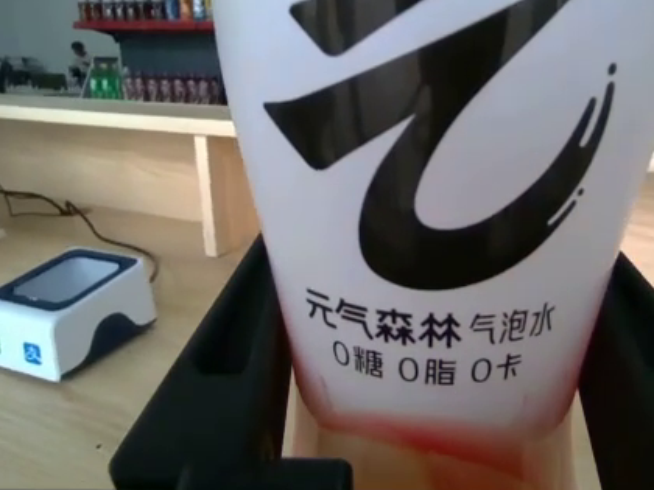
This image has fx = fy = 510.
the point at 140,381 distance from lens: 0.438 metres
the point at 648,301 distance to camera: 0.084 metres
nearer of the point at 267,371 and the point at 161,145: The point at 267,371
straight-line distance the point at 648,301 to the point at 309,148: 0.066 metres
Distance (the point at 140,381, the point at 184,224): 0.389 metres
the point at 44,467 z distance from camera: 0.362 metres
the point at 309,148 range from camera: 0.065 metres
